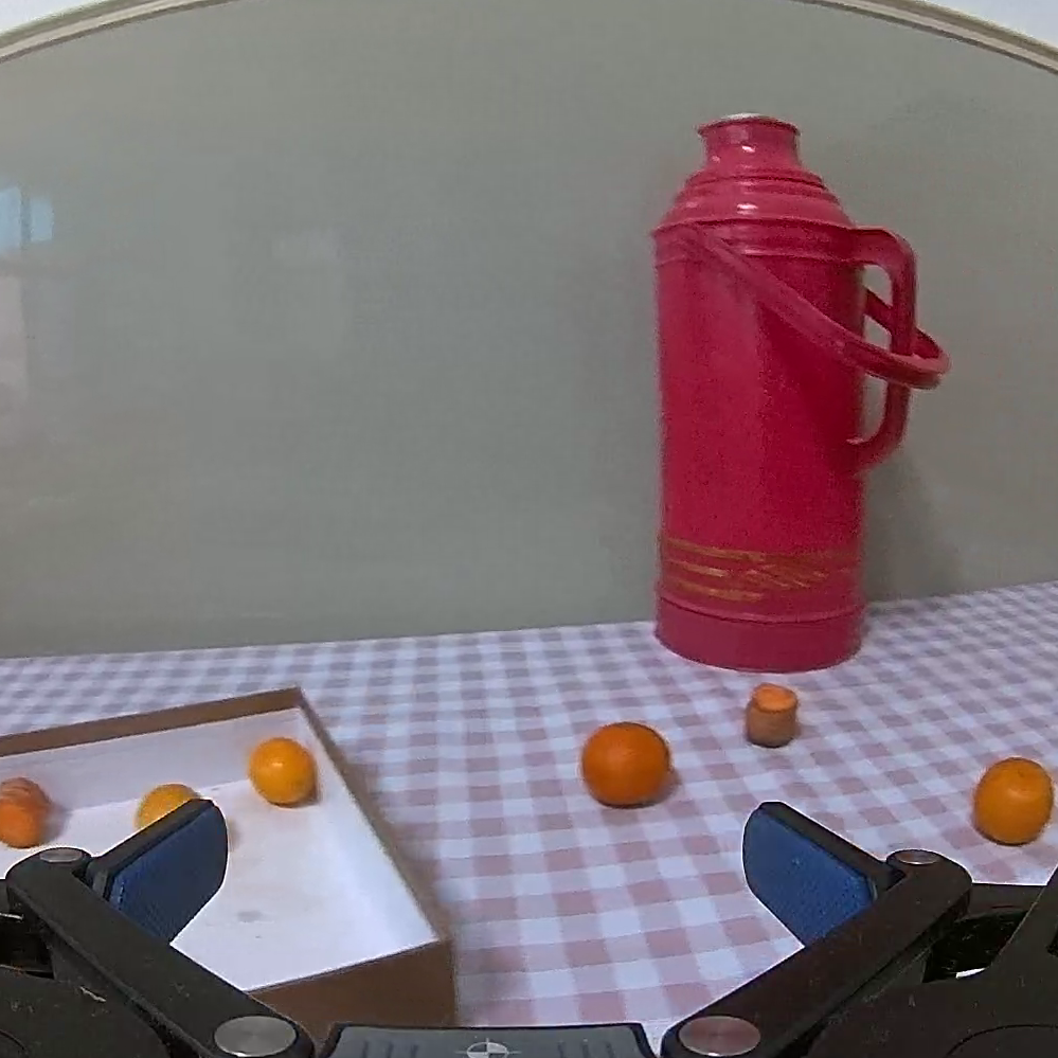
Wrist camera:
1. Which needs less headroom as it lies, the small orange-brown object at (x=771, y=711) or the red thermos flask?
The small orange-brown object
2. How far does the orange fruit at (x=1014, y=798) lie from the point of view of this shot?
~279 mm
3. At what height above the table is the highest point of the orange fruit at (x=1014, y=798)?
~33 mm
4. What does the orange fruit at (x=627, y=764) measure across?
~41 mm
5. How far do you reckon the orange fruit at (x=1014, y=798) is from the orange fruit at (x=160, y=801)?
~365 mm
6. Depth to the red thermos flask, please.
~433 mm
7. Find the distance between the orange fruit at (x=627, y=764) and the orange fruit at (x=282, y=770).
~158 mm
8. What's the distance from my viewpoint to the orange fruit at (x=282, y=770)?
~354 mm
